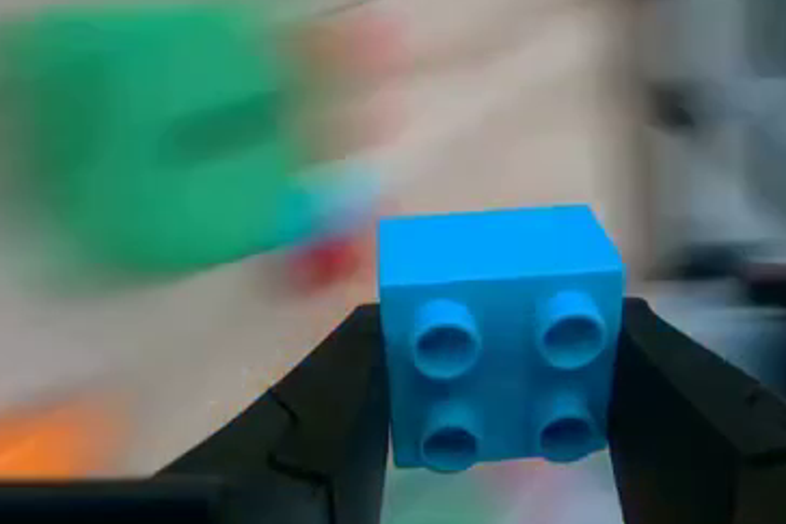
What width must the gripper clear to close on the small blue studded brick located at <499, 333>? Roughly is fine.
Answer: 3 cm
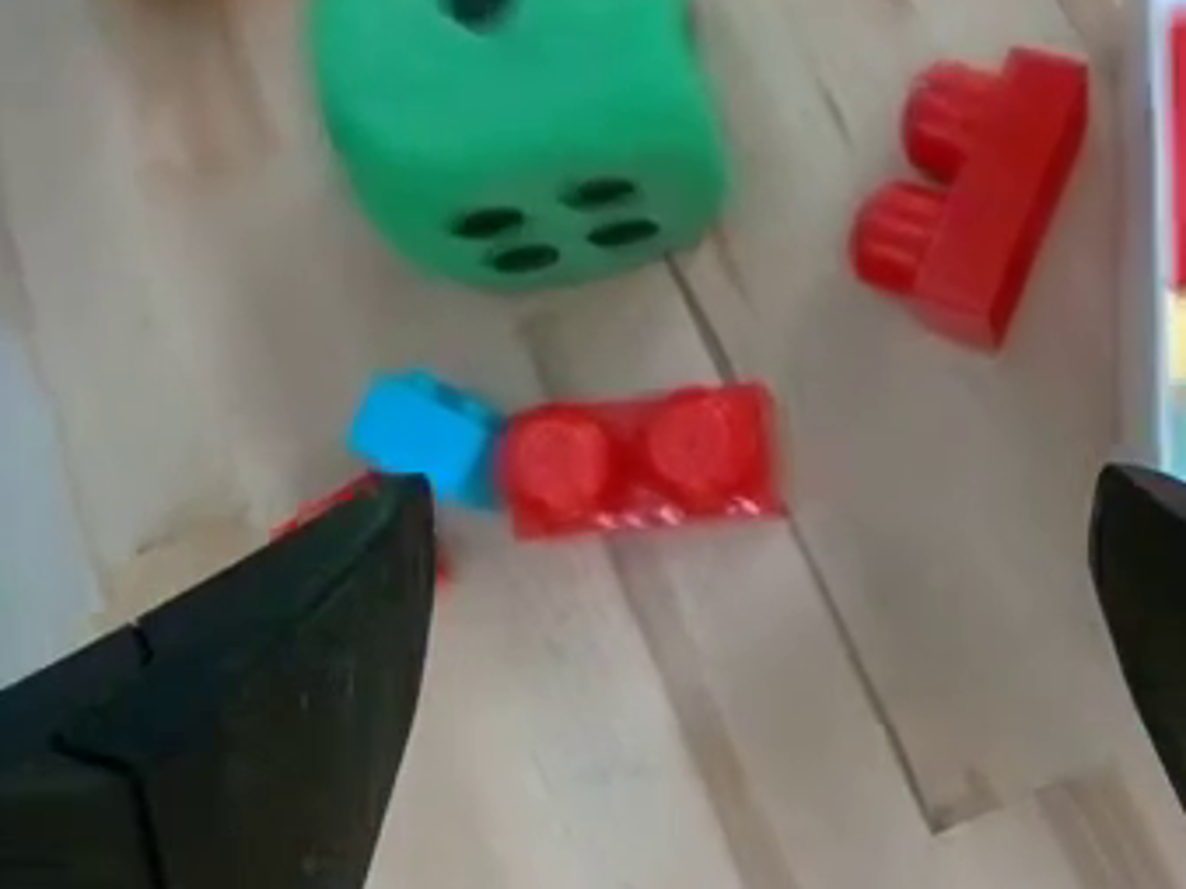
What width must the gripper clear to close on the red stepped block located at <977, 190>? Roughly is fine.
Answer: 4 cm
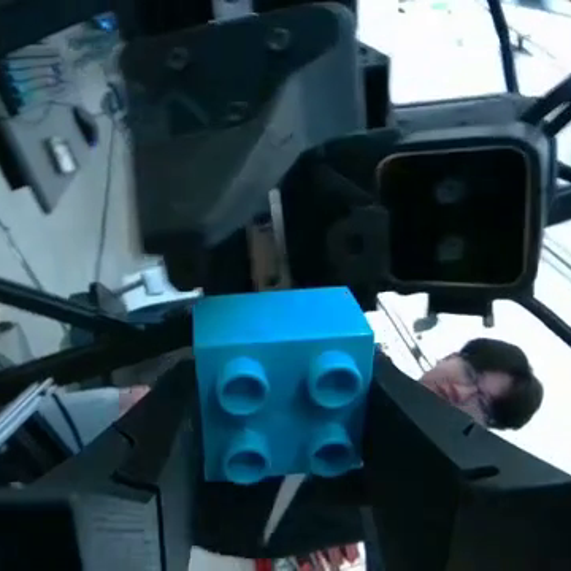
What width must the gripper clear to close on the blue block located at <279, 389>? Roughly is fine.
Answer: 3 cm
